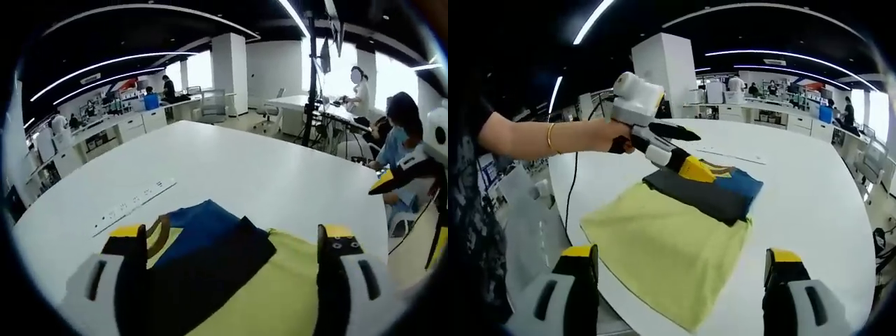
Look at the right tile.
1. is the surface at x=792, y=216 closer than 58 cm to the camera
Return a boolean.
true
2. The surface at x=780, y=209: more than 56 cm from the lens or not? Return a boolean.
false
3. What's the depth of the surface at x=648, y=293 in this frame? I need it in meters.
Maybe 0.182 m.
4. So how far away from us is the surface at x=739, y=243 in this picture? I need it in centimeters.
23.9 cm or so.
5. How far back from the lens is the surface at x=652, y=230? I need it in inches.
The camera is 11.7 in from the surface at x=652, y=230.
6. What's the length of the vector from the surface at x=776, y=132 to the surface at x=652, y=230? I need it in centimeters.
~91.9 cm
